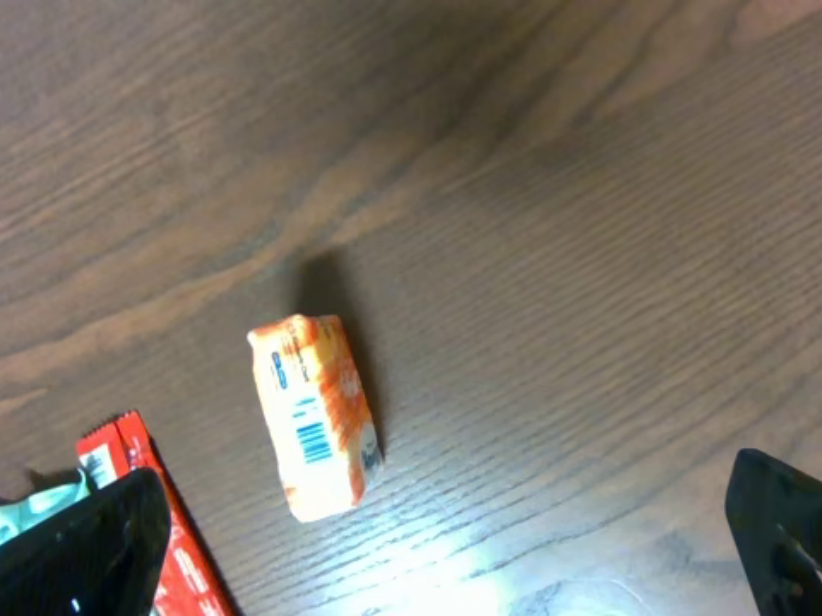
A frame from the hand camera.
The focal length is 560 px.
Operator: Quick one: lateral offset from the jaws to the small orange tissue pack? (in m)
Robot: left by 0.044 m
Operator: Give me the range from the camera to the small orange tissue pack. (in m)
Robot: approx. 0.204 m
